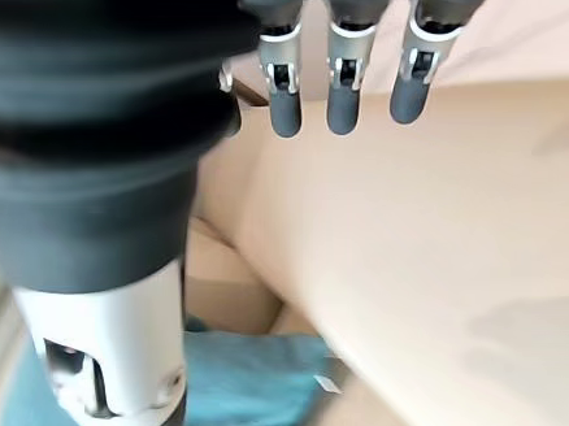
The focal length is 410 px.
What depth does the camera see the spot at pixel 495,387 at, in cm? 23.5 cm
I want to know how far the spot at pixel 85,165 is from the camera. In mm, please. 50 mm
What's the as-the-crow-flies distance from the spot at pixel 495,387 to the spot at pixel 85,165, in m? 0.255 m
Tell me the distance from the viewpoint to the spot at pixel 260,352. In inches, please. 17.5 in
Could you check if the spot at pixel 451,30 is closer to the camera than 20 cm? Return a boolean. True
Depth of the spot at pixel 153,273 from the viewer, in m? 0.068 m
